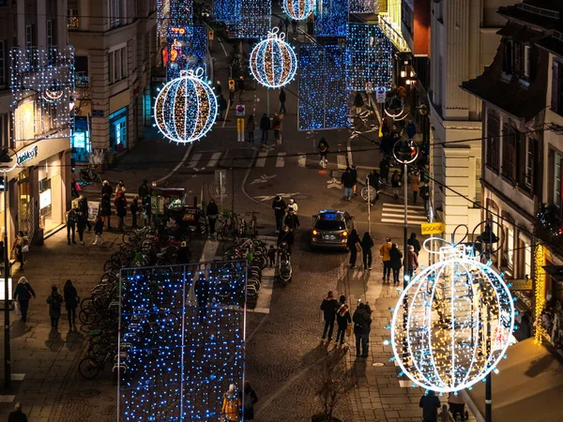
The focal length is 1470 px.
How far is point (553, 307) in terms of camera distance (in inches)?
1372

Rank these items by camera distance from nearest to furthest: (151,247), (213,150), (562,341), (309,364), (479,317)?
(479,317) → (562,341) → (309,364) → (151,247) → (213,150)

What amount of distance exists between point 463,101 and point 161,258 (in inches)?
456

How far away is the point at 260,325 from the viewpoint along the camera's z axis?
1767 inches

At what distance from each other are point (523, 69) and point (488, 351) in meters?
10.8

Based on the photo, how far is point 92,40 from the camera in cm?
6869

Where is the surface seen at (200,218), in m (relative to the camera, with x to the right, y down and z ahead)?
(-3.13, 0.27, 56.59)

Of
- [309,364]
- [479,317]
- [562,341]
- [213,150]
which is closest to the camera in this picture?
[479,317]

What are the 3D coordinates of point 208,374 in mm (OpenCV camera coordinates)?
(-1633, 3677, 32969)

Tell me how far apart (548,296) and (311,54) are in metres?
42.2

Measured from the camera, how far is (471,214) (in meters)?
49.5

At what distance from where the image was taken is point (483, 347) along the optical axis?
28.3 m

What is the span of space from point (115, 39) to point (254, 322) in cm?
2943

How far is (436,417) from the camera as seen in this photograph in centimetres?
3431

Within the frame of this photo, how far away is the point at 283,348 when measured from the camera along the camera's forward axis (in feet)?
140

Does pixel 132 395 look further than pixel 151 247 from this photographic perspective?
No

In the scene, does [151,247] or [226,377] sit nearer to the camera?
[226,377]

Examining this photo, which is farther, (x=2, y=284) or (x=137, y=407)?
(x=2, y=284)

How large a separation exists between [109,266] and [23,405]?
12118mm

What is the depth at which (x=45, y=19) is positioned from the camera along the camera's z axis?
5538cm

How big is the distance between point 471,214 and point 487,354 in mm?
20474

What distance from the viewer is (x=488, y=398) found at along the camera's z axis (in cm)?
3084

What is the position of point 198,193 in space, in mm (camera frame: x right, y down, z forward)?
(-3585, -749, 63375)
